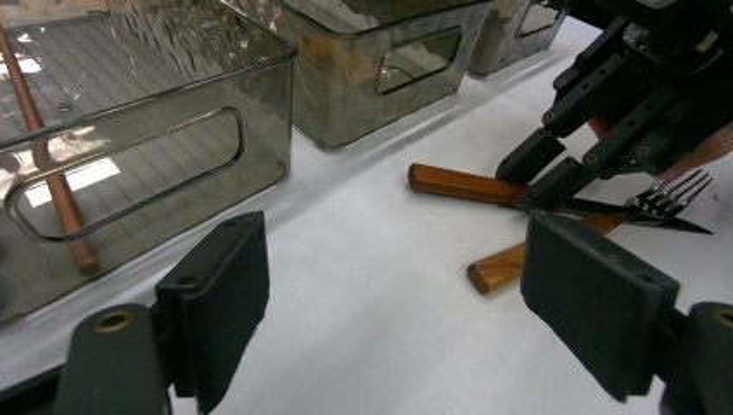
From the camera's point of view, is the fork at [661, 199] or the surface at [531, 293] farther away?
fork at [661, 199]
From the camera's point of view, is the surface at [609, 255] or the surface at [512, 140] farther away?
surface at [512, 140]
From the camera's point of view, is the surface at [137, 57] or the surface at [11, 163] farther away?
surface at [137, 57]
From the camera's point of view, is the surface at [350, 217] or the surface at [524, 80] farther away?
surface at [524, 80]
